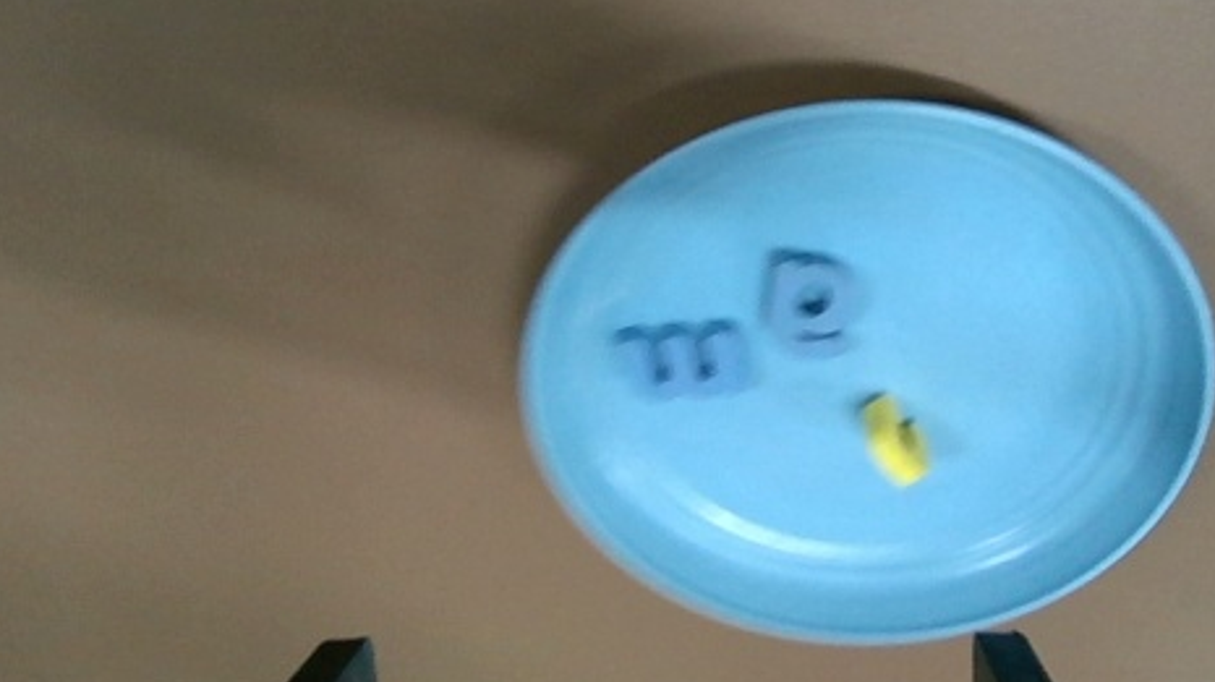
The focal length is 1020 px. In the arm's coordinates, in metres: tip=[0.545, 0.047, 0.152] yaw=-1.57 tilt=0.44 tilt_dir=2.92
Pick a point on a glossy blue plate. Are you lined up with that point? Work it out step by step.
Glossy blue plate: at (829, 257)
Going straight down, the gripper lands at: (754, 229)
Gap right in the image ~ 0.022 m
Gap up in the image ~ -0.009 m
Image right, in the arm's axes = (cos(yaw), sin(yaw)) = (cos(-1.57), sin(-1.57)) = (0.001, -1.000)
Image up, in the arm's axes = (-sin(yaw), cos(yaw)) = (1.000, 0.001)
Move = gap right * image right + gap up * image up = 0.022 * (0.001, -1.000) + (-0.009) * (1.000, 0.001) = (-0.009, -0.022) m
New position = tip + move = (0.545, 0.047) + (-0.009, -0.022) = (0.536, 0.025) m
Length of the move = sqrt((-0.009)**2 + (-0.022)**2) = 0.024 m
Lined up (within 0.02 m)? 0.024 >= 0.02, so no
